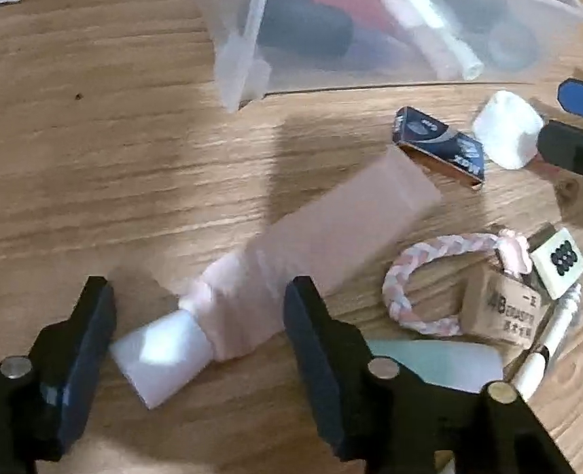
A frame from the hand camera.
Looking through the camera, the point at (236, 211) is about 15.0 cm away.
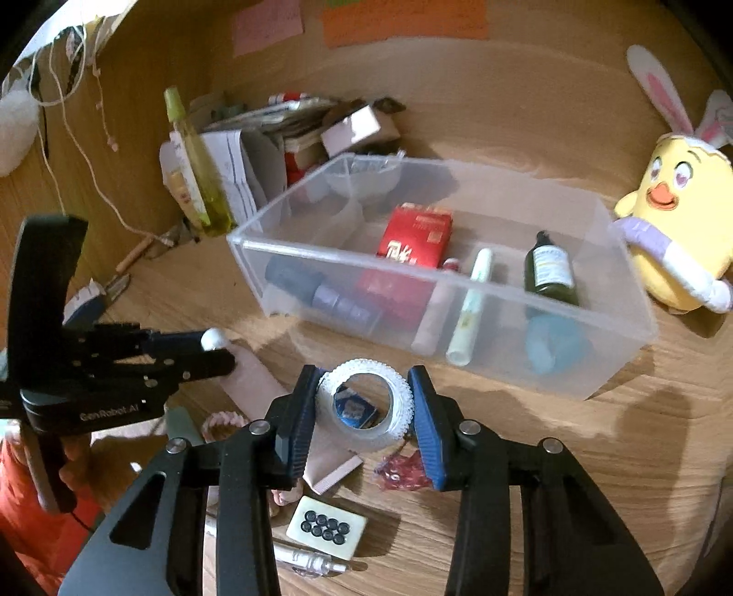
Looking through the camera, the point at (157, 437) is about 15.2 cm away.
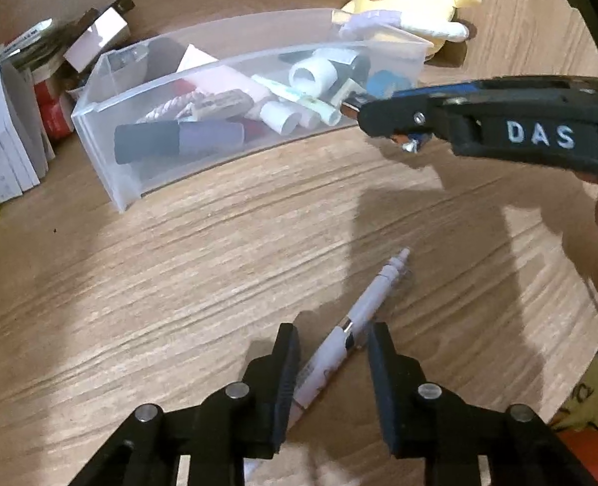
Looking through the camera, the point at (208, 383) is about 11.8 cm away.
